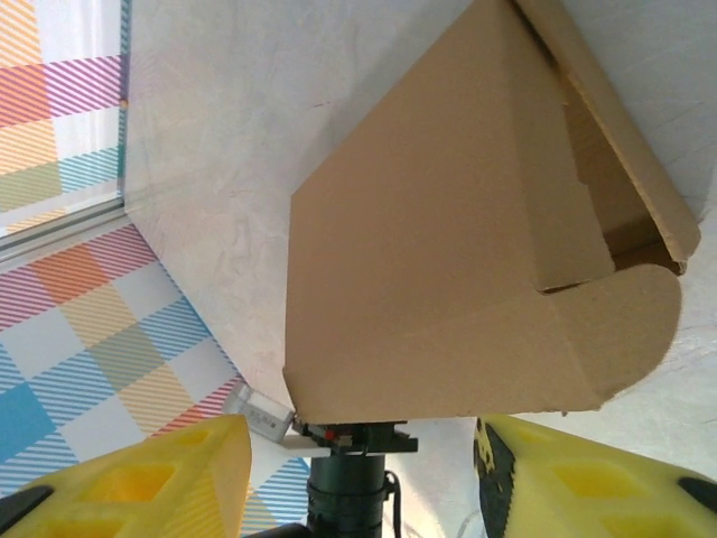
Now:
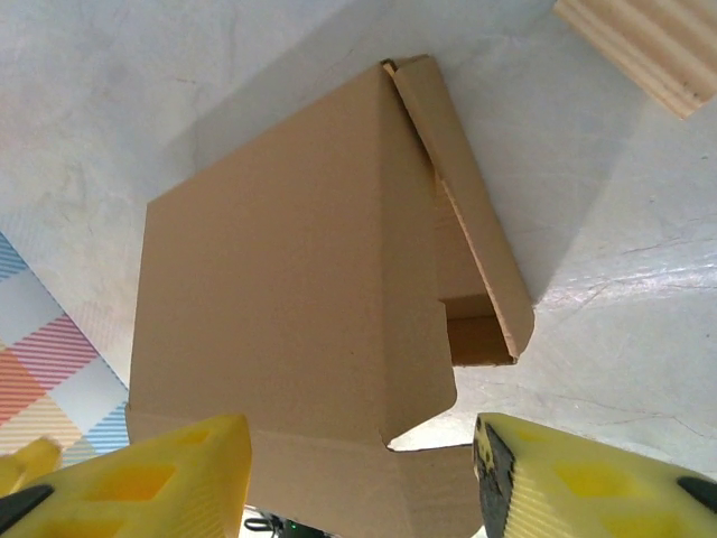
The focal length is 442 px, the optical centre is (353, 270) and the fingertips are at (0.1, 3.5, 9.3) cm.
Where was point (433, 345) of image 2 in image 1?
[579, 216]
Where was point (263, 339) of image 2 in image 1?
[406, 252]
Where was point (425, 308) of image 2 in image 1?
[566, 183]
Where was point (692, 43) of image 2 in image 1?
out of view
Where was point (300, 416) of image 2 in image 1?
[447, 303]
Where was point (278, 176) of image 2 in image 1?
[403, 118]
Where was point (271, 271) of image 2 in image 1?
[407, 194]
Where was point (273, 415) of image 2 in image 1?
[424, 311]
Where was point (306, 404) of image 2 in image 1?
[452, 289]
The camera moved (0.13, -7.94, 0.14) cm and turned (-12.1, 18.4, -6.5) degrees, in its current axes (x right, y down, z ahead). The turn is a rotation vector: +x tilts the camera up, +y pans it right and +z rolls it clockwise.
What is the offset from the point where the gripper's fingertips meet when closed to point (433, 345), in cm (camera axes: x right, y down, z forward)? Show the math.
In image 1: (579, 216)
Lens distortion: small
With the camera's turn undone = (579, 216) rotated by (12.1, -18.4, 6.5) degrees = (435, 145)
Disparity in y = 145 − 345 = -200 px
Pixels from centre = 145 − 270 = -125 px
Depth = (focal length × move down − pixels from centre × move ahead) ÷ disparity = (442 × (-7.94) − (-125) × 0.14) ÷ (-200) = (-3509.48 − (-17.5)) ÷ (-200) = -3491.98 ÷ (-200) = 17.5 cm
Right of the camera = (x − centre x) × depth ÷ focal length = (433 − 353) × 17.5 ÷ 442 = 3.2 cm
Down from the camera = (y − centre y) × depth ÷ focal length = (345 − 270) × 17.5 ÷ 442 = 3.0 cm
Offset = (right, down, depth) − fingertips = (3.2, 3.0, 17.5) − (0.1, 3.5, 9.3) = (3.1, -0.5, 8.2) cm
Would closing now pinch that exact spot? no
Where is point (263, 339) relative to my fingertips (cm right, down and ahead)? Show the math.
In image 1: (406, 252)
Lens distortion: small
With the camera's turn undone = (406, 252) rotated by (12.1, -18.4, 6.5) degrees = (269, 153)
Disparity in y = 153 − 339 = -186 px
Pixels from centre = 153 − 270 = -117 px
Depth = (focal length × move down − pixels from centre × move ahead) ÷ disparity = (442 × (-7.94) − (-117) × 0.14) ÷ (-186) = (-3509.48 − (-16.38)) ÷ (-186) = -3493.1 ÷ (-186) = 18.8 cm
Right of the camera = (x − centre x) × depth ÷ focal length = (263 − 353) × 18.8 ÷ 442 = -3.8 cm
Down from the camera = (y − centre y) × depth ÷ focal length = (339 − 270) × 18.8 ÷ 442 = 2.9 cm
Offset = (right, down, depth) − fingertips = (-3.8, 2.9, 18.8) − (0.1, 3.5, 9.3) = (-3.9, -0.6, 9.5) cm
Would closing now pinch that exact spot? no
